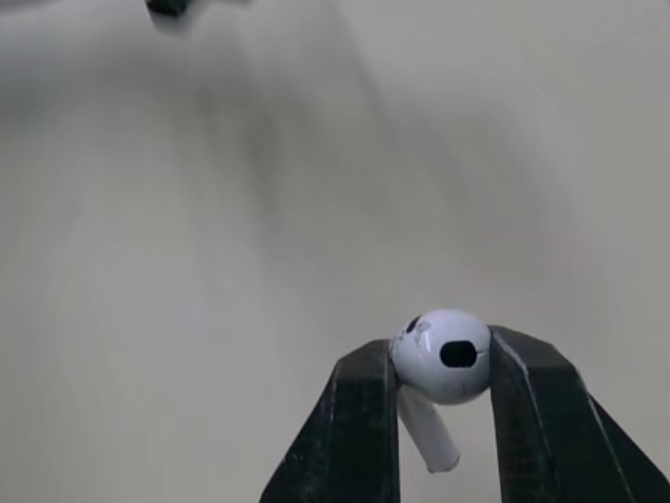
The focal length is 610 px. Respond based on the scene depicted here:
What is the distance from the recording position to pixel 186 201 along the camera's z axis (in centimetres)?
24.7

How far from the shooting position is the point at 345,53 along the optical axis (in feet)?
0.93

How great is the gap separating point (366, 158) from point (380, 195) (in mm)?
20

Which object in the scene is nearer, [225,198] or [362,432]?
[362,432]

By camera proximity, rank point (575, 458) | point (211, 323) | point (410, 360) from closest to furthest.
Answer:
1. point (575, 458)
2. point (410, 360)
3. point (211, 323)

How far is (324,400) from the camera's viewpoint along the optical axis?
0.252 feet

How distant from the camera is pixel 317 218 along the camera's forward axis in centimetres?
24.2

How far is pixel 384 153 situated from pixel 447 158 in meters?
0.03

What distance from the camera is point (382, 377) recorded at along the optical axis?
7.8 centimetres

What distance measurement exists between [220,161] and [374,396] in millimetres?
198

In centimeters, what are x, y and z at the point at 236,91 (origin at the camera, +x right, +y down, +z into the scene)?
(-4.3, -6.9, 27.4)

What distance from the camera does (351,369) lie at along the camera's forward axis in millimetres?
81

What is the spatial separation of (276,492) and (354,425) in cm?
1.1

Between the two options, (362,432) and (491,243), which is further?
(491,243)

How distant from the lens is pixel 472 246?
0.23 meters

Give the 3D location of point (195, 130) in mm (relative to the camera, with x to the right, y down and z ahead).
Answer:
(-58, -51, 265)

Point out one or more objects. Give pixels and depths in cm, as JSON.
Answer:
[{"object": "white earbud", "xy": [444, 355], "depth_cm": 9.1}]

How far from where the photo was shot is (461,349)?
0.299 feet
